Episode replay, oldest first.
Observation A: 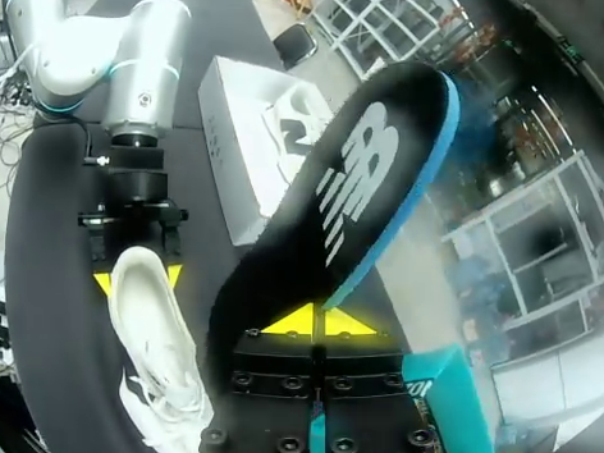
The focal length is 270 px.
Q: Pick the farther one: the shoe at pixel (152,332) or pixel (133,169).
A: shoe at pixel (152,332)
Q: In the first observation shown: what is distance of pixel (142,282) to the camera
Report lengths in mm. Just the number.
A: 281
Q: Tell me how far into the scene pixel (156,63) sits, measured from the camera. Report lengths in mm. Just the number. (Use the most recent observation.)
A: 239
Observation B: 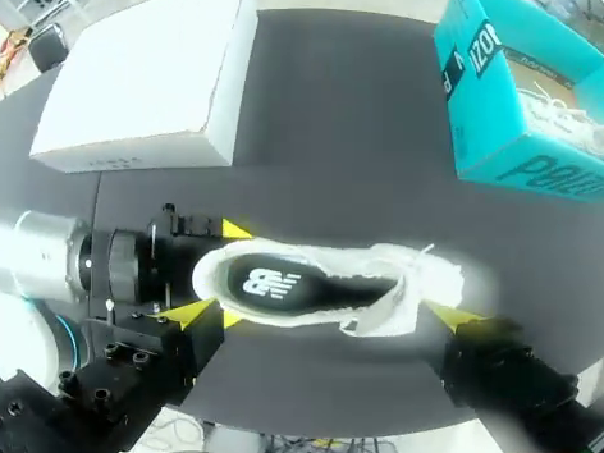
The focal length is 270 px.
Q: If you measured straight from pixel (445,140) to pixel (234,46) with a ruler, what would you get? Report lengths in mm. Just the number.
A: 324
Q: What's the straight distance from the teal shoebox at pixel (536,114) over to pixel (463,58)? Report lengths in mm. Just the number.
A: 136
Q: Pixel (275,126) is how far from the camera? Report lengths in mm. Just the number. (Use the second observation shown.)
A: 352
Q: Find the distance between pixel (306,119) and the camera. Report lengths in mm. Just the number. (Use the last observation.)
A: 350
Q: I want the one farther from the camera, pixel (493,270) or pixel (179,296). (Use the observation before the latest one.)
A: pixel (493,270)
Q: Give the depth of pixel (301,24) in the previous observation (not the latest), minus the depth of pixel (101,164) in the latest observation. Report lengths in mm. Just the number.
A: 679
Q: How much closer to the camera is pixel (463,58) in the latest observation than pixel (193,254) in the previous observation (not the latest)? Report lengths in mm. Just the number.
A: 125
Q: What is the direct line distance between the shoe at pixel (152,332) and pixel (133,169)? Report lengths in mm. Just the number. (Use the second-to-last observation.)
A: 190
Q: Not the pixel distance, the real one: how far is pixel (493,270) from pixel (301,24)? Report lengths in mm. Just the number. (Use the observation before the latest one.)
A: 2644
